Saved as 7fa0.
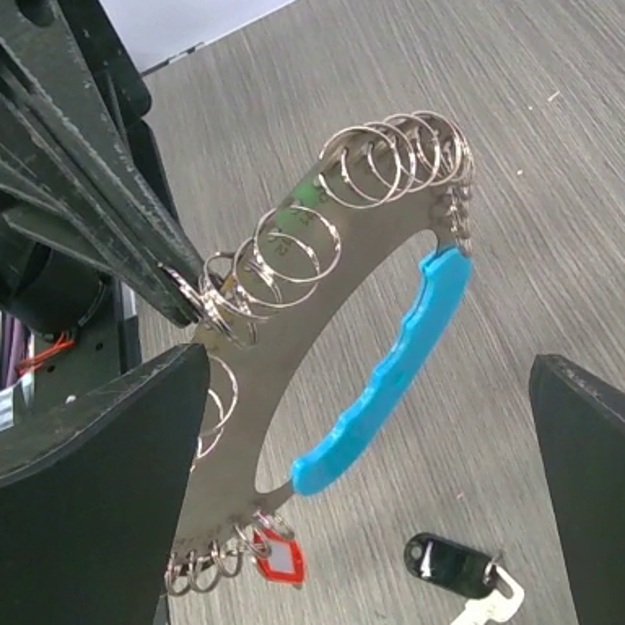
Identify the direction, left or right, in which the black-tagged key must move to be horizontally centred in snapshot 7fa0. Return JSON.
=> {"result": "left"}
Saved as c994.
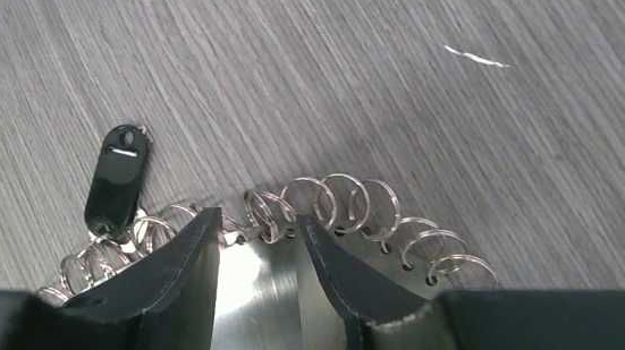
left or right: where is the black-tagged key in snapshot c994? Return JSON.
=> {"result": "left"}
